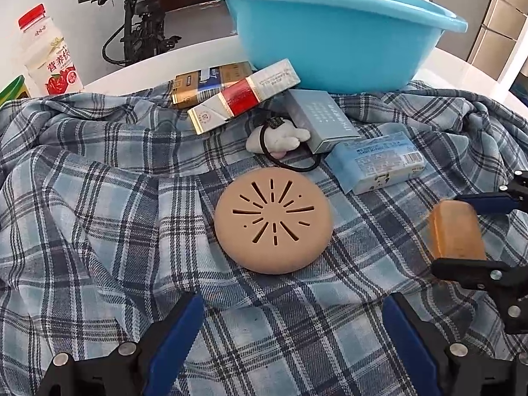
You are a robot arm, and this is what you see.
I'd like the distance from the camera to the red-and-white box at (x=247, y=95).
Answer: 18.0 cm
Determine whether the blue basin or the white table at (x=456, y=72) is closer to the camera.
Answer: the blue basin
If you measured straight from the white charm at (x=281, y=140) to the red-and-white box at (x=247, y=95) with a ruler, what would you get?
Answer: 4.5 cm
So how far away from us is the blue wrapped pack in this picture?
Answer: 19.7 cm
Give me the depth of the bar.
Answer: 16.9 cm
